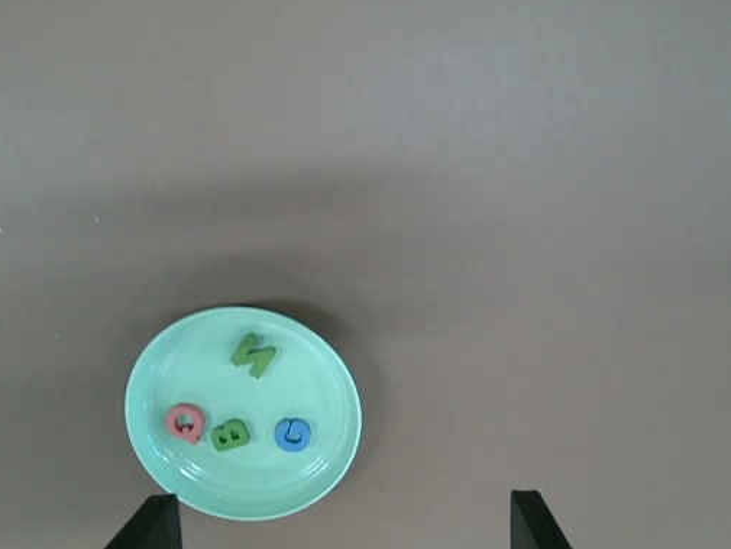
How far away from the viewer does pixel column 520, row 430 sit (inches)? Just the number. 19.4
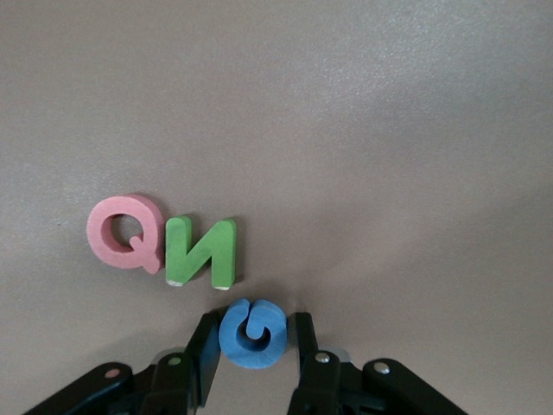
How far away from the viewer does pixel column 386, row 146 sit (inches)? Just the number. 5.7
